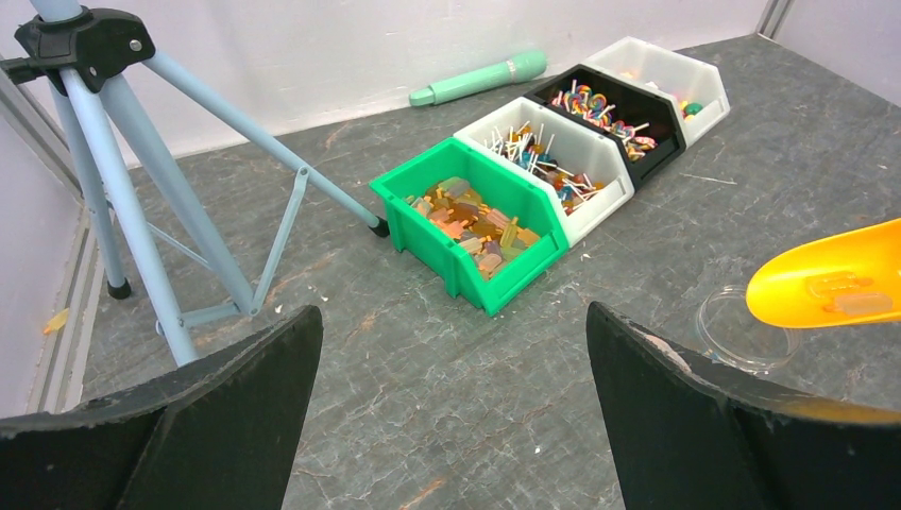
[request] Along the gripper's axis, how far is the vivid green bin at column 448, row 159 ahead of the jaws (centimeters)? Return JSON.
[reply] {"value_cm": 33.9}
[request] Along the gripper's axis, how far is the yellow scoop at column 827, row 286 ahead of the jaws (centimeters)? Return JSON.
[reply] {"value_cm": 9.1}
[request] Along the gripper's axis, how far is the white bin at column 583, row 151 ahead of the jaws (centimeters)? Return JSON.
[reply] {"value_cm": 35.9}
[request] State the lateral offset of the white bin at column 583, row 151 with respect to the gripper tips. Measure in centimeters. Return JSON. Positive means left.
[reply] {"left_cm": -15.3}
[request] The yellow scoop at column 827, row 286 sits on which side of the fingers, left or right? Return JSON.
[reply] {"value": "right"}
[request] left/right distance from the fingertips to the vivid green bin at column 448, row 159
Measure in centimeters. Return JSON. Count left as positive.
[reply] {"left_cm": 0.6}
